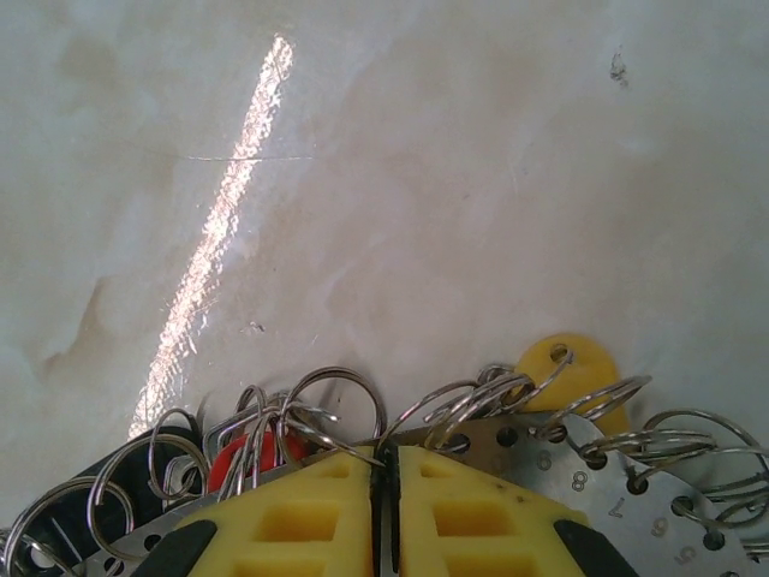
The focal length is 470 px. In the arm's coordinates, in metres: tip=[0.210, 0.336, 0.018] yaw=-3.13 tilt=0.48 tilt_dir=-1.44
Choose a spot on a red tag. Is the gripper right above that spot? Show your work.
Red tag: at (224, 462)
Spot straight below the gripper: (390, 457)
Offset right in the image ≈ -0.035 m
Offset up in the image ≈ -0.001 m
Image right, in the arm's axes = (cos(yaw), sin(yaw)) = (cos(-3.13), sin(-3.13)) = (-1.000, -0.012)
Image up, in the arm's axes = (-sin(yaw), cos(yaw)) = (0.012, -1.000)
Move = offset right × image right + offset up × image up = -0.035 × (-1.000, -0.012) + (-0.001) × (0.012, -1.000) = (0.035, 0.001) m
New position = tip + move = (0.210, 0.336) + (0.035, 0.001) = (0.245, 0.337) m
Distance to move = √(0.035² + 0.001²) = 0.035 m
Lined up (within 0.02 m)? 0.035 ≥ 0.02, so no
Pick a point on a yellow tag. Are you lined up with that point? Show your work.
Yellow tag: at (565, 367)
Spot straight below the gripper: (390, 457)
Offset right in the image ≈ 0.037 m
Offset up in the image ≈ 0.020 m
Image right, in the arm's axes = (cos(yaw), sin(yaw)) = (cos(-3.13), sin(-3.13)) = (-1.000, -0.012)
Image up, in the arm's axes = (-sin(yaw), cos(yaw)) = (0.012, -1.000)
Move = offset right × image right + offset up × image up = 0.037 × (-1.000, -0.012) + 0.020 × (0.012, -1.000) = (-0.037, -0.020) m
New position = tip + move = (0.210, 0.336) + (-0.037, -0.020) = (0.173, 0.316) m
Distance to move = √((-0.037)² + (-0.020)²) = 0.042 m
Lined up (within 0.02 m)? 0.042 ≥ 0.02, so no
